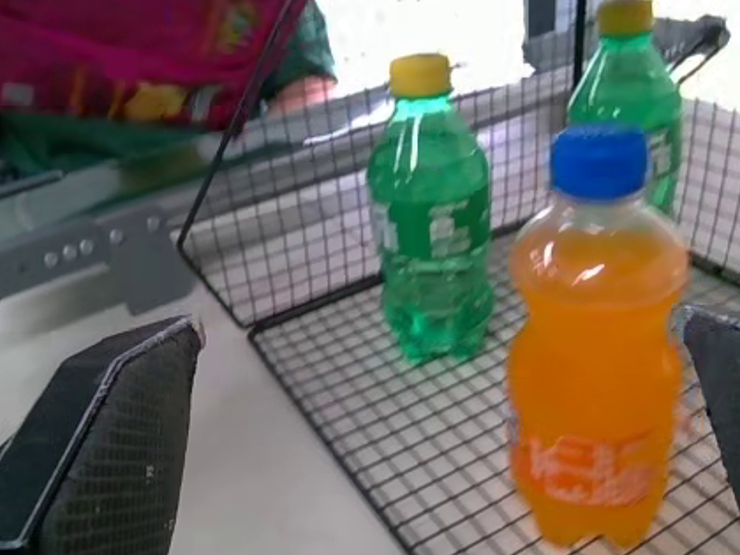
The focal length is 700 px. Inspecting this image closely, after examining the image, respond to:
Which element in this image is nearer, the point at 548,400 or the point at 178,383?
the point at 178,383

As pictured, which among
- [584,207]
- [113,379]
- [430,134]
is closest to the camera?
[113,379]

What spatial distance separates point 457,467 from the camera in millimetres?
314

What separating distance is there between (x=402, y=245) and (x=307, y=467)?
118 mm

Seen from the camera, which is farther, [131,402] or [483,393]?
[483,393]

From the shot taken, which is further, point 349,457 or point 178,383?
point 349,457

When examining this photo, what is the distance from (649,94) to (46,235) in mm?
342

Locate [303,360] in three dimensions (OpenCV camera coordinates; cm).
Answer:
(-3.8, 4.8, 40.3)

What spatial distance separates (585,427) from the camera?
0.736 ft

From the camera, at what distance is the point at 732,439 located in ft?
0.29

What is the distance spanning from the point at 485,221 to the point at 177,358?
269 millimetres

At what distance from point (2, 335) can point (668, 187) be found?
43.2 centimetres

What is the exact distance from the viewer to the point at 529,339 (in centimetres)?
23.6

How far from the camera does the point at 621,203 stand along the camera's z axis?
20.9cm

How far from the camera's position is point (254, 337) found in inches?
16.76

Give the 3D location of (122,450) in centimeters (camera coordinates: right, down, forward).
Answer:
(-2.6, 1.8, 7.1)

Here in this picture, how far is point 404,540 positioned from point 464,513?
2.8cm

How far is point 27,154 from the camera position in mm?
842

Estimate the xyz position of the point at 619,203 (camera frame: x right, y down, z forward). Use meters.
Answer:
(0.075, -0.022, 0.209)

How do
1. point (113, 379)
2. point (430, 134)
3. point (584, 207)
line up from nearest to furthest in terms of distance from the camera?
point (113, 379), point (584, 207), point (430, 134)

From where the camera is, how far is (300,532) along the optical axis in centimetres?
30.3

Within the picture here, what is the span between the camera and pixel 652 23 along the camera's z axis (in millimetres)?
355

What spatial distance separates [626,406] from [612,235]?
5.5cm
